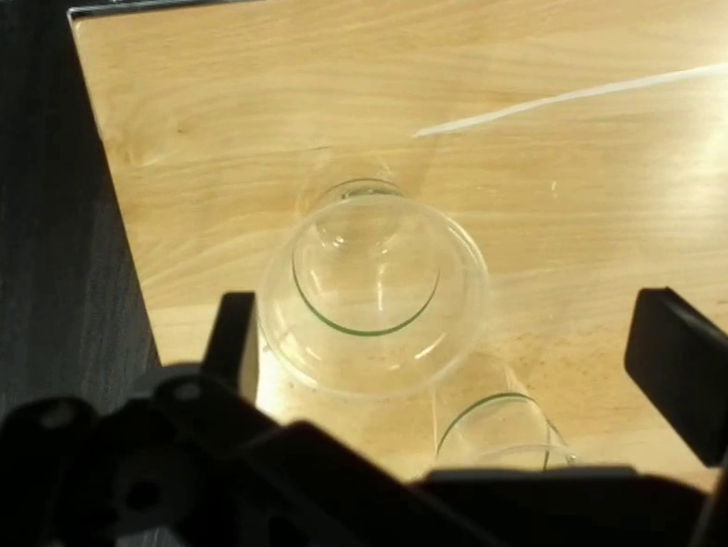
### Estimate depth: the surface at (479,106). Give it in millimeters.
Approx. 337 mm

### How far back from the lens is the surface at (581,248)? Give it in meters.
Approx. 0.367 m

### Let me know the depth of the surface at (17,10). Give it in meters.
Approx. 1.060 m

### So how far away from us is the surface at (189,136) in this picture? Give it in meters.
Approx. 0.338 m

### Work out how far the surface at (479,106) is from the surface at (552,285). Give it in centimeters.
Approx. 10.7 cm

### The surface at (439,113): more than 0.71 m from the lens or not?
No

